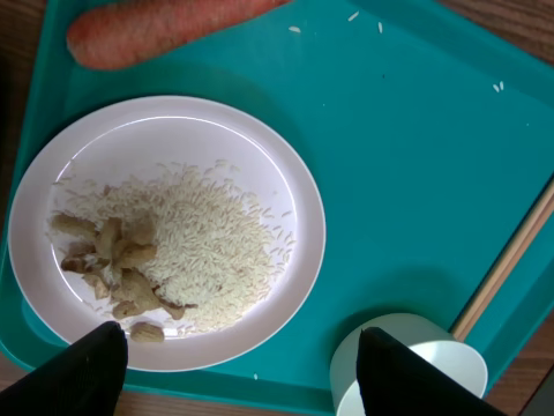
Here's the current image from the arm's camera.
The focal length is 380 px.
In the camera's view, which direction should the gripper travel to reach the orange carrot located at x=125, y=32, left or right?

left

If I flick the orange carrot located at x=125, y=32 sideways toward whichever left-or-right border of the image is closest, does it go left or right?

left

